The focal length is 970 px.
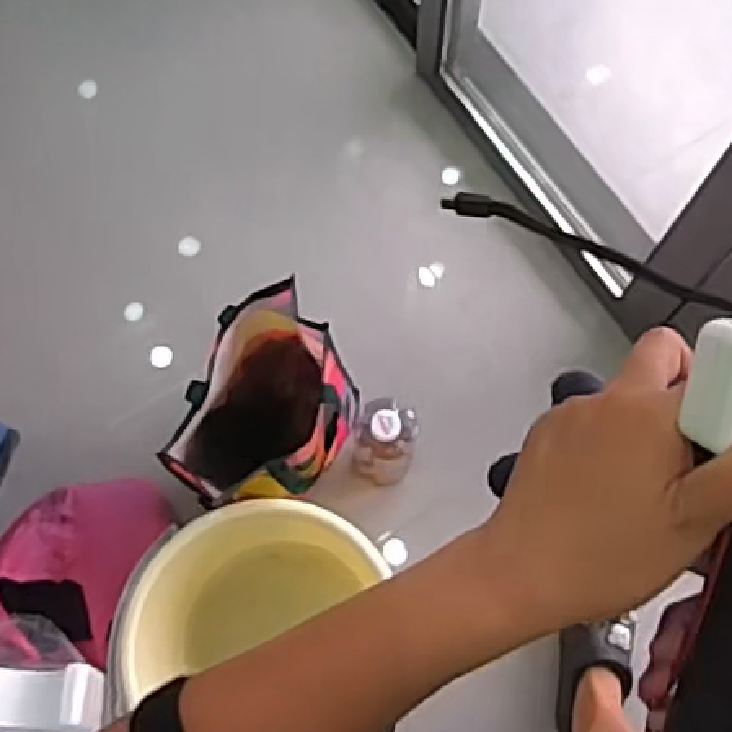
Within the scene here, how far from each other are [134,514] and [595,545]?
3.793 feet

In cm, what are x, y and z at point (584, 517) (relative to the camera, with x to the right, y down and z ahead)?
(8.5, 5.9, 37.3)

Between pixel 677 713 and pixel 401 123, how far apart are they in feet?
4.720

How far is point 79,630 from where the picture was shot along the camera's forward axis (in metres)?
1.278

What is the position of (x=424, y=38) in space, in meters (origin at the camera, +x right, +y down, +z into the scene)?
(0.102, -0.567, 1.655)

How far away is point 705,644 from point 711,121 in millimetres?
1603

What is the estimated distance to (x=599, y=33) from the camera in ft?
5.977

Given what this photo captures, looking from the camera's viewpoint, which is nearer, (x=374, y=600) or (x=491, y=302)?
(x=374, y=600)

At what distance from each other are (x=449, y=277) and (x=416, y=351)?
0.131 meters

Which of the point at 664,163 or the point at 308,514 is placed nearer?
the point at 308,514

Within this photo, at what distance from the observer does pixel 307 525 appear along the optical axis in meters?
1.346

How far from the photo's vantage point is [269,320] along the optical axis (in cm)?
141.7

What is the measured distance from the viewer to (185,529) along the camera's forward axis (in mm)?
1263

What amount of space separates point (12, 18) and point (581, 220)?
116.5 centimetres

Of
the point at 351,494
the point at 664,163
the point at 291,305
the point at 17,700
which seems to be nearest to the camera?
the point at 17,700

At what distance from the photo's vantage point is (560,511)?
14.96 inches

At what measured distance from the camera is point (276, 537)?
4.382ft

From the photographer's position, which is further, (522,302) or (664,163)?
(664,163)

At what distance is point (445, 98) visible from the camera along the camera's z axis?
5.740ft

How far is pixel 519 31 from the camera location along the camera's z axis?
1.784 metres

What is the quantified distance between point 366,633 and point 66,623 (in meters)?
1.019

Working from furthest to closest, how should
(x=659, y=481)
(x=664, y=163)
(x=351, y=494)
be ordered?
(x=664, y=163)
(x=351, y=494)
(x=659, y=481)

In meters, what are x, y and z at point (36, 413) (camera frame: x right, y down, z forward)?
(-0.579, 0.083, 1.719)
